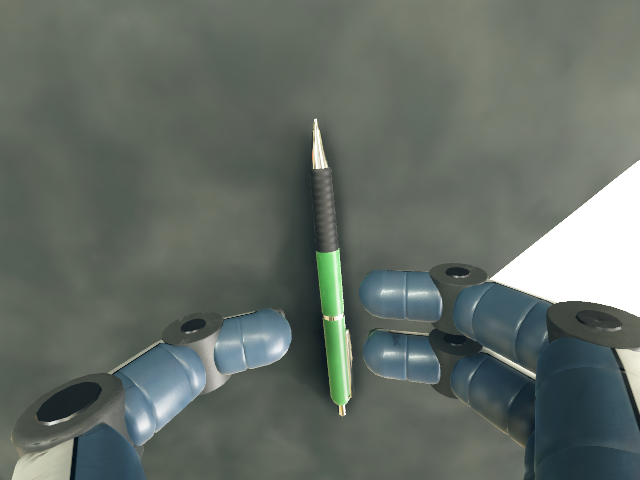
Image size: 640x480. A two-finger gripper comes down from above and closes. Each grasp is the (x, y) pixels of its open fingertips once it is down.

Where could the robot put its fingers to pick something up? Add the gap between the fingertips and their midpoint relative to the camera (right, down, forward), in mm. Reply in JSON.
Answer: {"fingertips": [[283, 304], [377, 267]], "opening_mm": 46, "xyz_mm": [4, 21, 145]}

